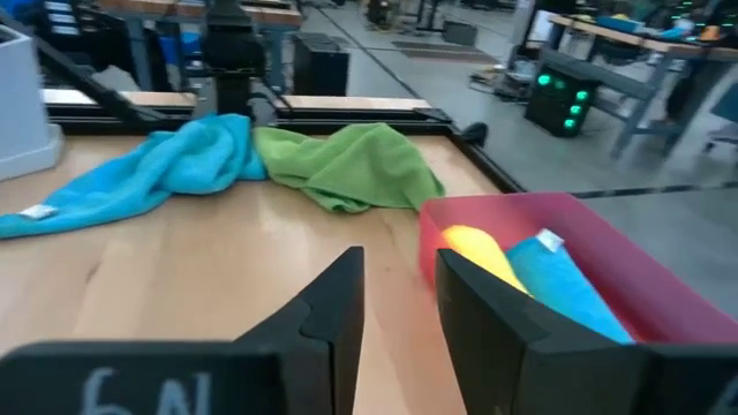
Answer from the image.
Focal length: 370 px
1. The surface at column 294, row 183 nearer to the lens than the surface at column 466, row 325? Reply YES or NO.
NO
2. Looking at this photo, is the surface at column 714, row 223 farther from the camera than the surface at column 715, row 20? Reply YES or NO.
NO
3. Okay, the surface at column 386, row 29 versus the surface at column 699, row 91: which one's closer to the camera?
The surface at column 699, row 91
4. For this image, determine the depth of the surface at column 557, row 176. [cm] No need to be exact.
Approximately 269 cm
5. How far do you reckon the surface at column 557, row 176 is from the surface at column 294, row 183? [cm] No need to be exact.
Approximately 267 cm
6. Estimate the real-world distance between the surface at column 699, row 91 and the surface at column 386, row 29. [cm] No need to be exact.
Approximately 424 cm
7. Straight-line distance, the surface at column 466, row 325 to the surface at column 714, row 223? [cm] No need to be exact.
Approximately 321 cm
